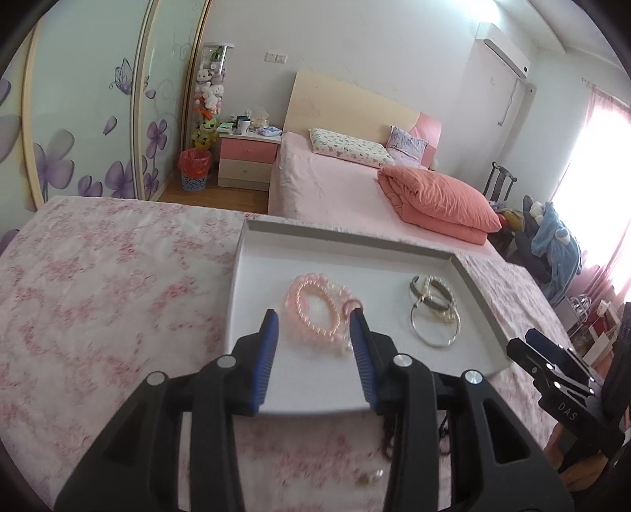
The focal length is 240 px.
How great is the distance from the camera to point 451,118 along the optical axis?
1.925 metres

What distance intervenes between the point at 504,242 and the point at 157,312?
257.5 cm

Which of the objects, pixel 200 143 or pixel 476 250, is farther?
pixel 200 143

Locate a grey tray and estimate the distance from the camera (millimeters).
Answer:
(252, 252), 275 millimeters

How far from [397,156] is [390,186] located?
2.343ft

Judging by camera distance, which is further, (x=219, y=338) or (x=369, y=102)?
(x=369, y=102)

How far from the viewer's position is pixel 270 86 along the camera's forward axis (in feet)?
5.284

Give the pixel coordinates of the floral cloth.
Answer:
(99, 295)

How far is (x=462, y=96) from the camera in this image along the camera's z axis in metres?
1.744

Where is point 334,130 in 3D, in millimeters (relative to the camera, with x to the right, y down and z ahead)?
(172, -1089, 1876)

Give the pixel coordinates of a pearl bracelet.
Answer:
[438, 295]

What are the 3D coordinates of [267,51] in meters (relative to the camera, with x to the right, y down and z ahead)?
(-0.374, -1.657, 1.393)

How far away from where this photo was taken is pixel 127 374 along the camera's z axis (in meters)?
0.133

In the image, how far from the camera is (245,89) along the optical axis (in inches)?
62.79

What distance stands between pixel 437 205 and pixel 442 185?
0.162 metres

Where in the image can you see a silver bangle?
[436,327]

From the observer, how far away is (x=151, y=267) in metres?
0.219

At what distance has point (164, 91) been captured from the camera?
1.084 metres

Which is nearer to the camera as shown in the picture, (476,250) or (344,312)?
(344,312)

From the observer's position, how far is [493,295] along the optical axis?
0.359m

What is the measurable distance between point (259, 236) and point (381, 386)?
0.237 meters
